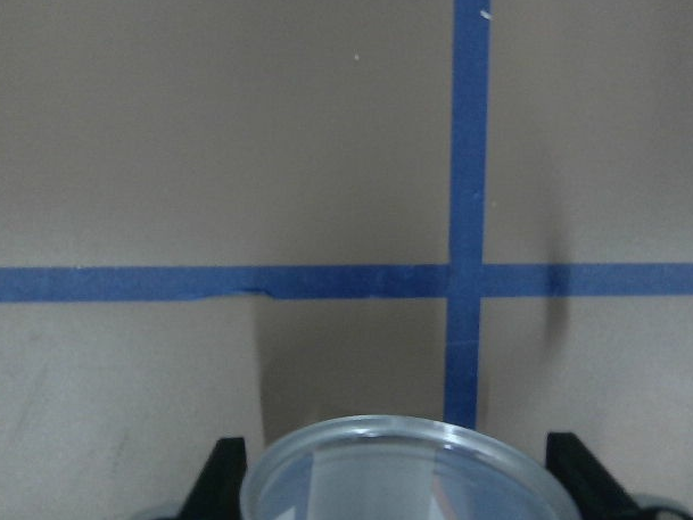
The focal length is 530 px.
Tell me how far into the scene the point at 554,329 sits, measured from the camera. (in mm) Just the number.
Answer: 159
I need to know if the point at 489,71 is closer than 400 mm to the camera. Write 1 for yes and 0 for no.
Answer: 1
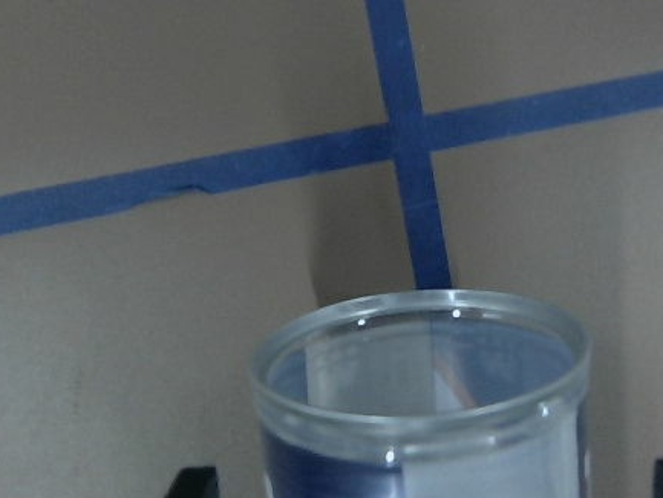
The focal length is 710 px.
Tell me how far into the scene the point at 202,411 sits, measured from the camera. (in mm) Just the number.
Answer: 204
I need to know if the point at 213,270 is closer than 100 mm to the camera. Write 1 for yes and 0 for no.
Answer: 0
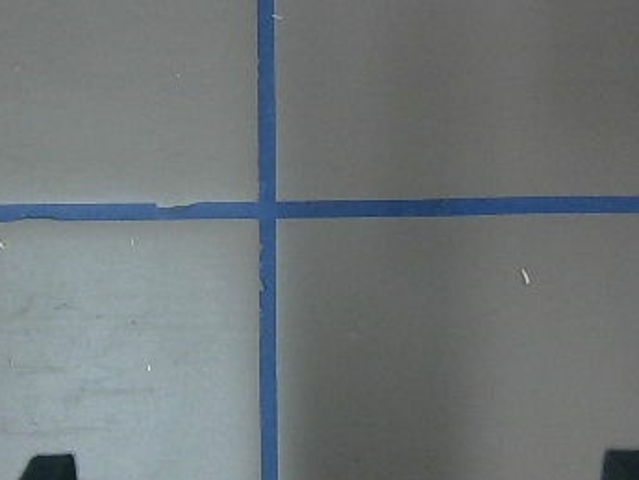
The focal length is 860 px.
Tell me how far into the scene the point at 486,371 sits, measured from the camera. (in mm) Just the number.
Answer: 506
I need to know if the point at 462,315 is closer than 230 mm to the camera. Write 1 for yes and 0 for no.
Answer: 0
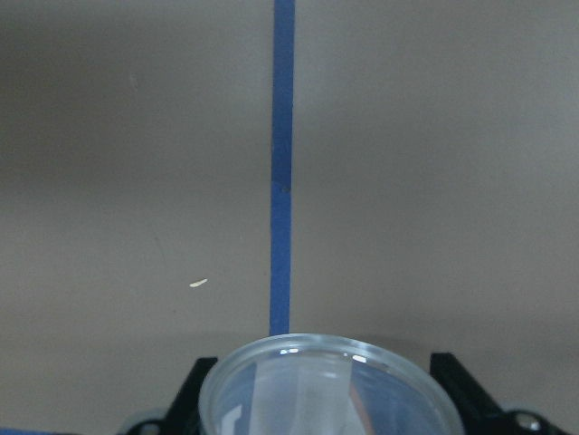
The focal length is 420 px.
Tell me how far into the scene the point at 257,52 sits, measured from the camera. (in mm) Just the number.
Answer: 201
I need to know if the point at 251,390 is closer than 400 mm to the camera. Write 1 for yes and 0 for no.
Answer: 1
